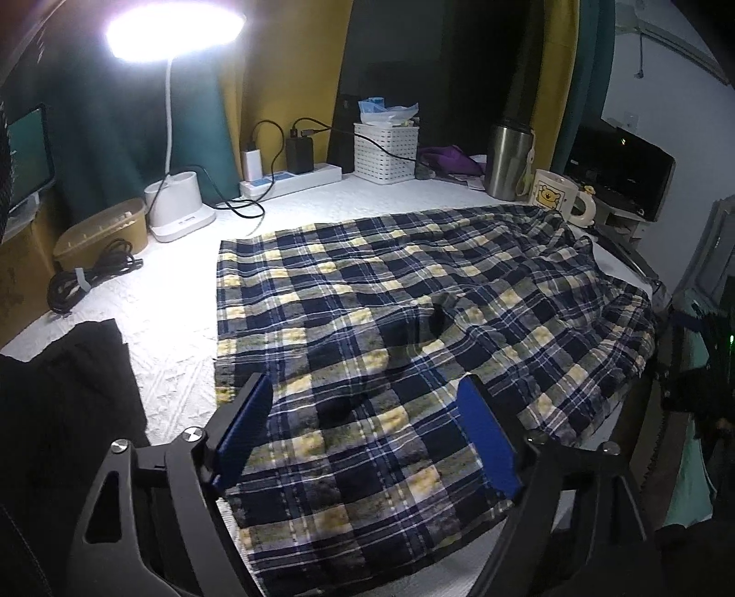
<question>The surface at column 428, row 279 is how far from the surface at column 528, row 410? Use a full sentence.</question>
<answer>Measured point to point, the surface at column 528, row 410 and the surface at column 428, row 279 are 5.7 inches apart.</answer>
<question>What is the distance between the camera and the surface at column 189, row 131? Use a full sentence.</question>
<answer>Seen from the camera, the surface at column 189, row 131 lies at a depth of 11.3 inches.</answer>
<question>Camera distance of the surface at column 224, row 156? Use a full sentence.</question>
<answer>Along the camera's viewing axis, the surface at column 224, row 156 is 14.1 inches out.</answer>
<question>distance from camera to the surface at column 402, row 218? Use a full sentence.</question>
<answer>Looking through the camera, the surface at column 402, row 218 is about 12.9 inches away.</answer>
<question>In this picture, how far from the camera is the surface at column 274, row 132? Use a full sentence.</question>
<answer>Along the camera's viewing axis, the surface at column 274, row 132 is 16.0 inches out.</answer>
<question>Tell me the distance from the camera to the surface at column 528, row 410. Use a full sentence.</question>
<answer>The surface at column 528, row 410 sits 5.6 inches from the camera.</answer>
